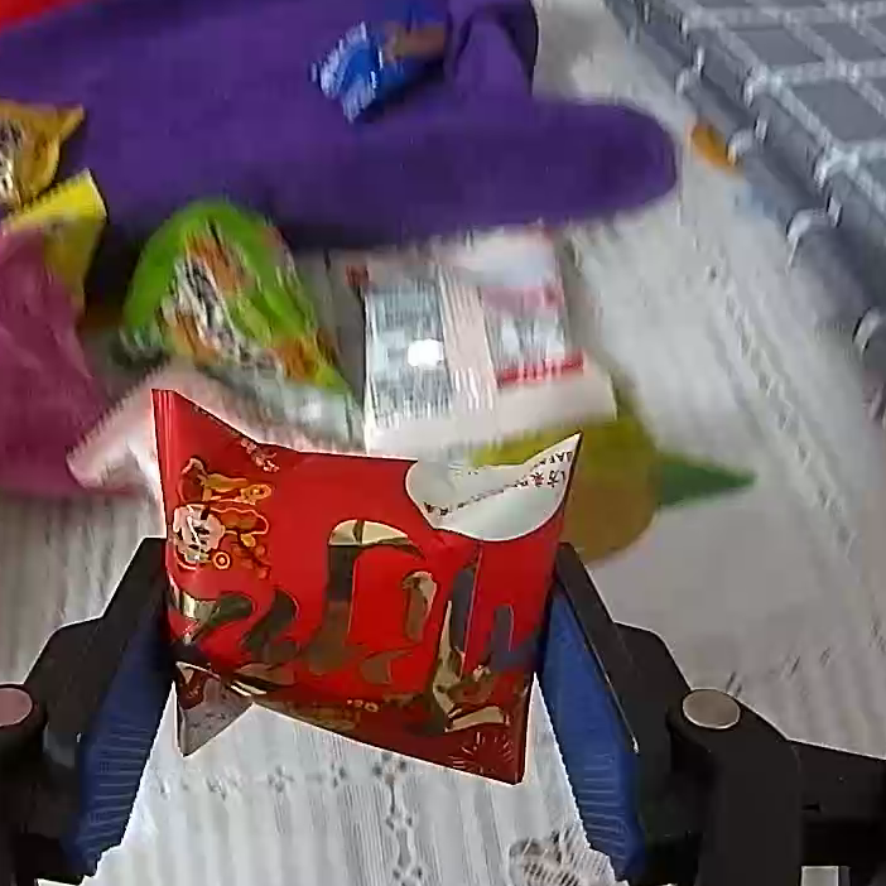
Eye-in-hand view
Mirror this picture across its vertical midline: is the green packet at (230, 297) now left or right of centre? Answer in JSON.
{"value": "right"}
Someone told to hand over the left one of the green packet at (230, 297) and the white packet at (463, 335), as seen in this photo, gives the green packet at (230, 297). Was that wrong? Answer in JSON.
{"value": "no"}
